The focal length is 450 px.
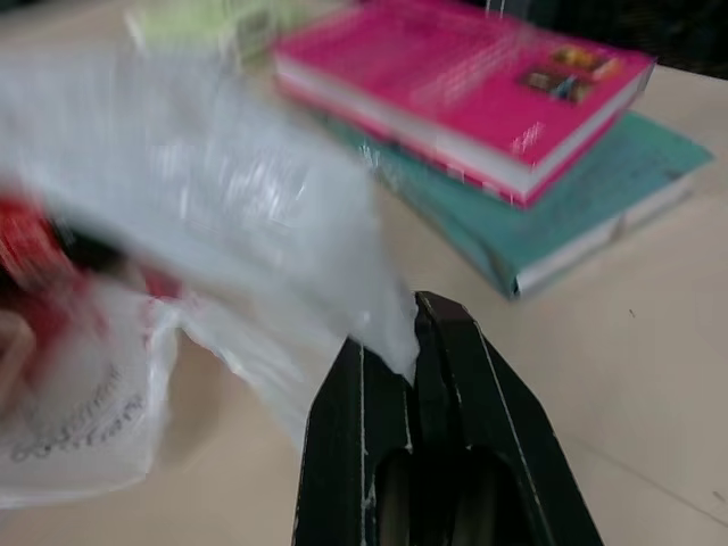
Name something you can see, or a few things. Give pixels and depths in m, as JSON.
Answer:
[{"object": "bright pink hardcover book", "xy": [465, 84], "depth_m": 0.295}, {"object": "teal book", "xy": [568, 222], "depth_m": 0.249}]

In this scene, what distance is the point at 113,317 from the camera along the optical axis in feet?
0.693

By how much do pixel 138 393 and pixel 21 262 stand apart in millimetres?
110

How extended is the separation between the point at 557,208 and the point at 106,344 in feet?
0.807

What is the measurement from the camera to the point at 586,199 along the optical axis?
0.850ft

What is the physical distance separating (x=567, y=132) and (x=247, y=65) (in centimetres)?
29.6

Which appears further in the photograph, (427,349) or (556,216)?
(556,216)

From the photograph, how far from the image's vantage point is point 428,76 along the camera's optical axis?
306mm

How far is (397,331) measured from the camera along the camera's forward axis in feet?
0.232

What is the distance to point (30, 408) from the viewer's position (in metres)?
0.196

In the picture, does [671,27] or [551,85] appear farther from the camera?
[671,27]

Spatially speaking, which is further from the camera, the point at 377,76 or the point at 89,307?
the point at 377,76

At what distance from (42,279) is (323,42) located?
254 mm

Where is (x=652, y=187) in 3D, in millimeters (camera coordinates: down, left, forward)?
(-50, -174, 262)

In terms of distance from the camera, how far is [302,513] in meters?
0.053

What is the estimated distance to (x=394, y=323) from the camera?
2.83 inches

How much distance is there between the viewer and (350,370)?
66 millimetres

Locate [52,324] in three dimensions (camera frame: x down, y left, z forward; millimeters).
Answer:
(25, 144, 210)
